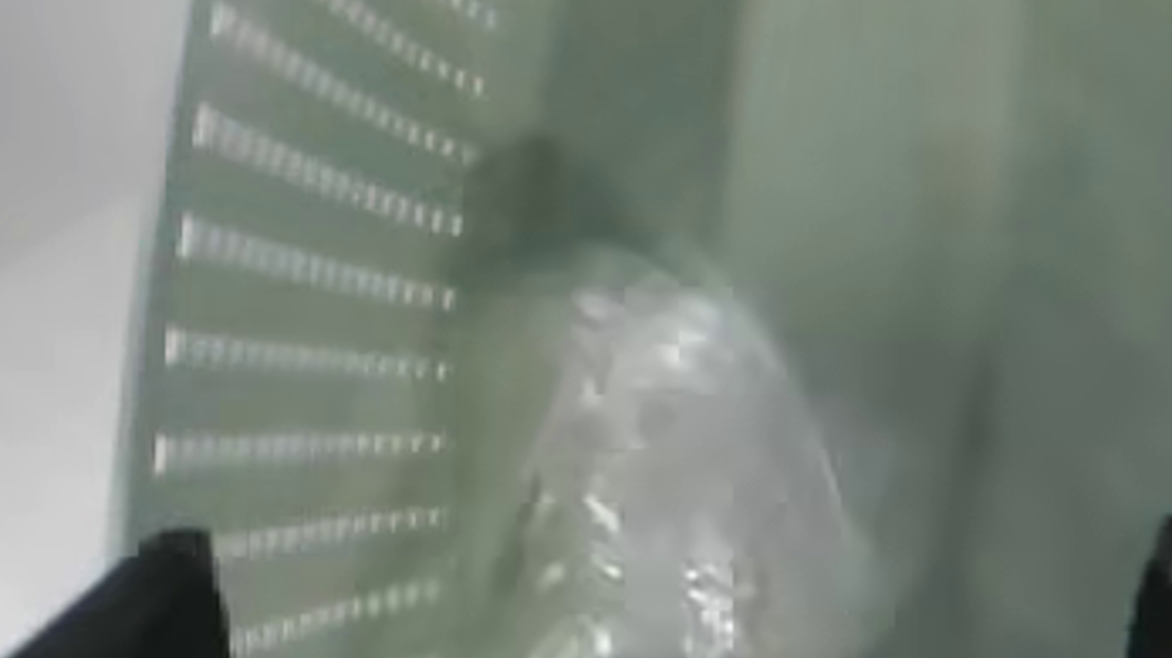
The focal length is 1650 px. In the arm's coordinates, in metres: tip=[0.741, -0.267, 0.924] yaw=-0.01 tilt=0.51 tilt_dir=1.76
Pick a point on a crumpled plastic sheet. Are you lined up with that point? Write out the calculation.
Crumpled plastic sheet: at (653, 548)
Where the gripper would land: (742, 456)
Offset right in the picture ~ -0.013 m
Offset up in the picture ~ -0.013 m
Picture right, in the arm's axes = (cos(yaw), sin(yaw)) = (cos(-0.01), sin(-0.01)) = (1.000, -0.010)
Picture up, in the arm's axes = (-sin(yaw), cos(yaw)) = (0.010, 1.000)
Move = offset right * picture right + offset up * picture up = -0.013 * (1.000, -0.010) + (-0.013) * (0.010, 1.000) = (-0.013, -0.013) m
Goal = tip + move = (0.741, -0.267) + (-0.013, -0.013) = (0.728, -0.280) m
Length of the move = sqrt((-0.013)**2 + (-0.013)**2) = 0.018 m
Lined up (within 0.02 m)? 0.018 < 0.02, so yes
